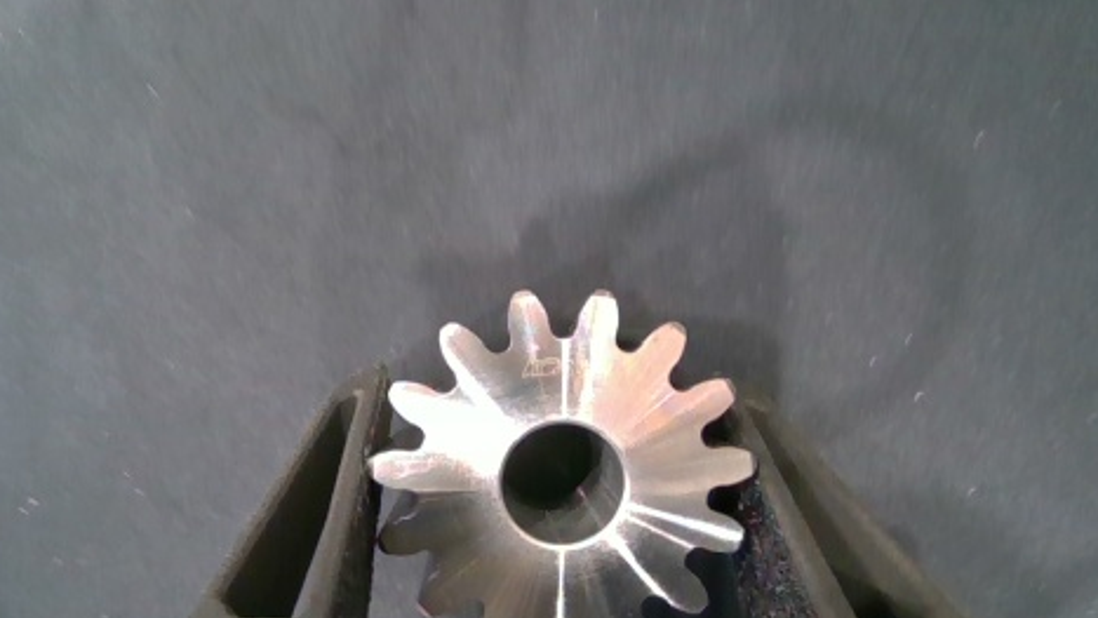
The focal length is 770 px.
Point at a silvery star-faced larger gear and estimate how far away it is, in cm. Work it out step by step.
Pixel: (541, 555)
Opposite edges: (385, 527), (701, 435)
Apparent size = √((701 - 385)² + (527 - 435)²) = 329 px
True size ≈ 4.3 cm
Distance = focal length · true size / apparent size = 770 · 4.3 / 329 = 10.1 cm
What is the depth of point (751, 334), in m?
0.13
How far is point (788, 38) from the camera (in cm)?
12.2
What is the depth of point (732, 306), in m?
0.13
